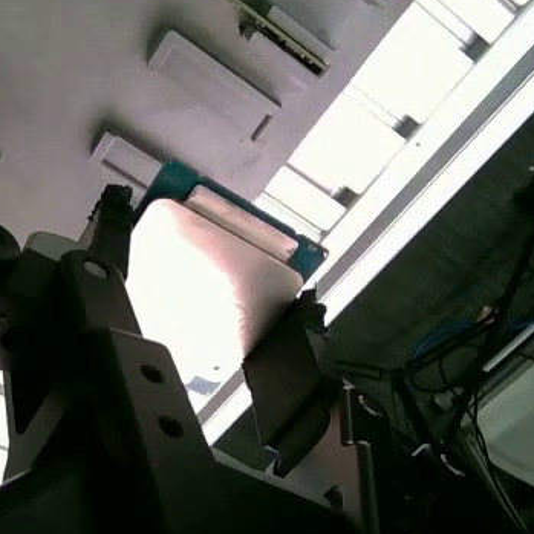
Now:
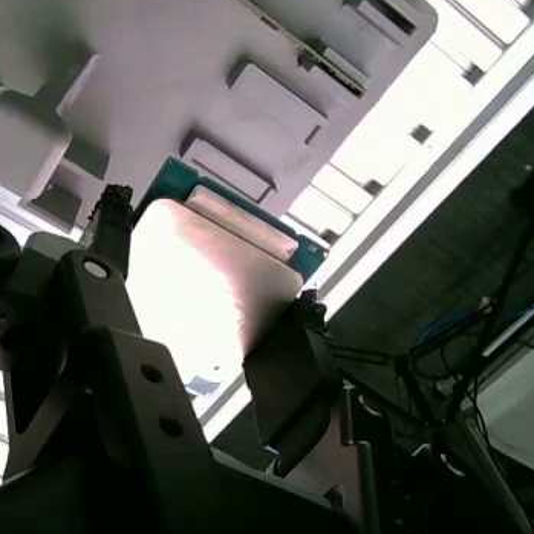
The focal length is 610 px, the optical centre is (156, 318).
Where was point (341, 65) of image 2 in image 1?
[295, 32]
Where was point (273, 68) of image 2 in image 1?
[206, 38]
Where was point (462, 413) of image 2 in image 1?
[462, 430]
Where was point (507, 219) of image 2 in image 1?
[509, 224]
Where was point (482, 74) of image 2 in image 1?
[487, 47]
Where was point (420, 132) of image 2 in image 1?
[405, 125]
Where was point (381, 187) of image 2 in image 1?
[358, 195]
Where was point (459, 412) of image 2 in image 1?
[459, 429]
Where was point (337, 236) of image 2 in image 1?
hidden
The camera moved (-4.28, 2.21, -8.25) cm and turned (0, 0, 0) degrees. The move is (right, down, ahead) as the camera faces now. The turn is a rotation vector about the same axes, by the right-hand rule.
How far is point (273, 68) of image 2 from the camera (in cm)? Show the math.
In image 1: (206, 38)
Lens distortion: small
Without the rotation = (206, 38) rotated by (0, 0, 0) degrees = (206, 38)
Shift in x = 206 − 273 = -67 px
Pixels from centre = 206 − 156 = 50 px
Depth = (focal length × move right − pixels from centre × move ahead) ÷ shift = (610 × (-4.28) − 50 × (-8.25)) ÷ (-67) = (-2610.8 − (-412.5)) ÷ (-67) = -2198.3 ÷ (-67) = 32.8 cm
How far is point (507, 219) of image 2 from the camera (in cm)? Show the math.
In image 1: (509, 224)
Lens distortion: small
Without the rotation = (509, 224) rotated by (0, 0, 0) degrees = (509, 224)
Shift in y = 224 − 219 = 5 px, too small to triangulate
Depth ≈ 126.9 cm
